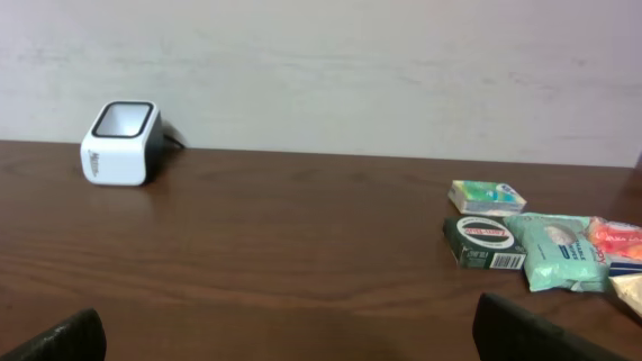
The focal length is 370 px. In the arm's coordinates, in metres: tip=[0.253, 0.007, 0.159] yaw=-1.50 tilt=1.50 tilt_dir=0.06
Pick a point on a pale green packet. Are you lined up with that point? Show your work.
Pale green packet: at (560, 253)
Spot straight below the gripper: below the image
Offset right in the image ≈ 0.274 m
Offset up in the image ≈ 0.215 m
Image right, in the arm's axes = (cos(yaw), sin(yaw)) = (cos(-1.50), sin(-1.50)) = (0.071, -0.997)
Image up, in the arm's axes = (-sin(yaw), cos(yaw)) = (0.997, 0.071)
Move = offset right × image right + offset up × image up = 0.274 × (0.071, -0.997) + 0.215 × (0.997, 0.071) = (0.234, -0.258) m
New position = tip + move = (0.253, 0.007) + (0.234, -0.258) = (0.487, -0.251) m
Distance to move = √(0.234² + (-0.258)²) = 0.348 m
Lined up (within 0.02 m)? 0.348 ≥ 0.02, so no
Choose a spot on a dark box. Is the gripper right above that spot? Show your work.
Dark box: at (485, 244)
Spot straight below the gripper: below the image
Offset right in the image ≈ 0.212 m
Offset up in the image ≈ 0.237 m
Image right, in the arm's axes = (cos(yaw), sin(yaw)) = (cos(-1.50), sin(-1.50)) = (0.071, -0.997)
Image up, in the arm's axes = (-sin(yaw), cos(yaw)) = (0.997, 0.071)
Move = offset right × image right + offset up × image up = 0.212 × (0.071, -0.997) + 0.237 × (0.997, 0.071) = (0.251, -0.195) m
New position = tip + move = (0.253, 0.007) + (0.251, -0.195) = (0.504, -0.188) m
Distance to move = √(0.251² + (-0.195)²) = 0.318 m
Lined up (within 0.02 m)? 0.318 ≥ 0.02, so no
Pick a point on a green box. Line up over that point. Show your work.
Green box: at (487, 196)
Spot straight below the gripper: below the image
Offset right in the image ≈ 0.260 m
Offset up in the image ≈ 0.331 m
Image right, in the arm's axes = (cos(yaw), sin(yaw)) = (cos(-1.50), sin(-1.50)) = (0.071, -0.997)
Image up, in the arm's axes = (-sin(yaw), cos(yaw)) = (0.997, 0.071)
Move = offset right × image right + offset up × image up = 0.260 × (0.071, -0.997) + 0.331 × (0.997, 0.071) = (0.348, -0.236) m
New position = tip + move = (0.253, 0.007) + (0.348, -0.236) = (0.601, -0.229) m
Distance to move = √(0.348² + (-0.236)²) = 0.420 m
Lined up to begin with (within 0.02 m)? 0.420 ≥ 0.02, so no
